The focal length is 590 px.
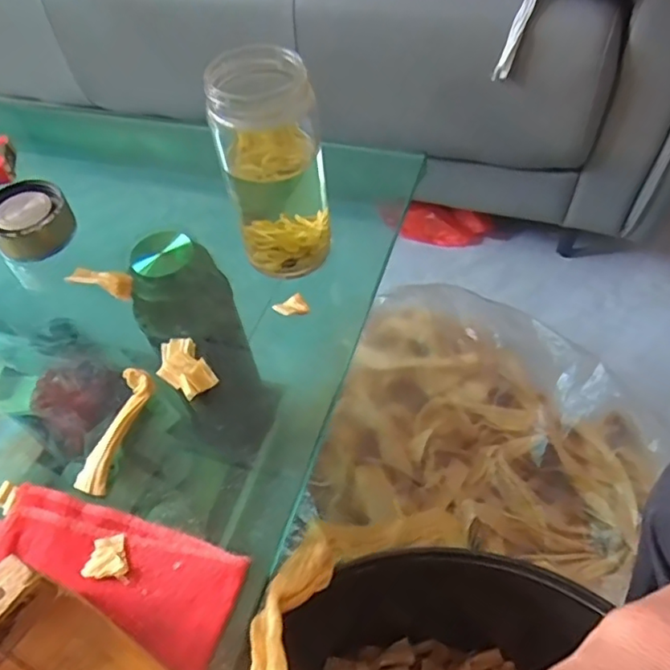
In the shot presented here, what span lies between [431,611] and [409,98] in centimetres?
64.3

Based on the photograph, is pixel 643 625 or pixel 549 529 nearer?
pixel 643 625

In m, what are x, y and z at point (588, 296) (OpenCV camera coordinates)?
(0.430, -0.065, 1.004)

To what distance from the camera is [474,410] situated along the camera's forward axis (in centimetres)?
77.5

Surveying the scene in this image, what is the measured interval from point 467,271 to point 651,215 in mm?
583

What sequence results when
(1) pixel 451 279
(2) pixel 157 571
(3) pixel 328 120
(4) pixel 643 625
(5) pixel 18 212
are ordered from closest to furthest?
(4) pixel 643 625
(2) pixel 157 571
(5) pixel 18 212
(3) pixel 328 120
(1) pixel 451 279

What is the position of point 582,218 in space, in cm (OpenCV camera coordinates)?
(38.5, -18.2, 92.3)

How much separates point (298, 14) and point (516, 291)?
1.788 ft

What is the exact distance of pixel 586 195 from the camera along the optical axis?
884 millimetres

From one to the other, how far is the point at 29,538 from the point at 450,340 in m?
0.58

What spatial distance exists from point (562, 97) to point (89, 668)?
737 millimetres

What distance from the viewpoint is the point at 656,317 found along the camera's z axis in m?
0.96

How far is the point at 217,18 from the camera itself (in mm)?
820

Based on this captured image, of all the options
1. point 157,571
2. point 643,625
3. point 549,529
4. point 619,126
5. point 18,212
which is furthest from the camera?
point 619,126

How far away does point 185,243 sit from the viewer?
497mm

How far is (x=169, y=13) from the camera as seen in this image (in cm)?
84.2

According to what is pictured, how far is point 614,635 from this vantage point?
0.21 meters

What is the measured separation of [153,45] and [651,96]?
69.8cm

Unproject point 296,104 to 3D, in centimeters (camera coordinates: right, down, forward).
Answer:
(-2.4, -14.1, 36.1)

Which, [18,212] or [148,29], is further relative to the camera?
[148,29]

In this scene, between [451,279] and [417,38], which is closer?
[417,38]

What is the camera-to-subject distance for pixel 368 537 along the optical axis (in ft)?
1.63

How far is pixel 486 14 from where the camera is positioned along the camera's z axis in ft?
2.25
